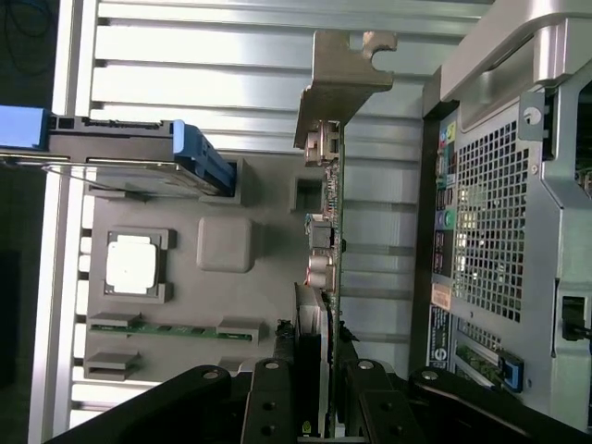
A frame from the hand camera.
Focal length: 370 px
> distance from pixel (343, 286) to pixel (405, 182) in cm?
~11.0 cm
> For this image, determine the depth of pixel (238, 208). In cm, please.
Roughly 32.8 cm from the viewpoint.
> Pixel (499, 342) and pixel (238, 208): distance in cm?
My estimate is 22.3 cm.
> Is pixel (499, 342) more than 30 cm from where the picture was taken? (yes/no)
No
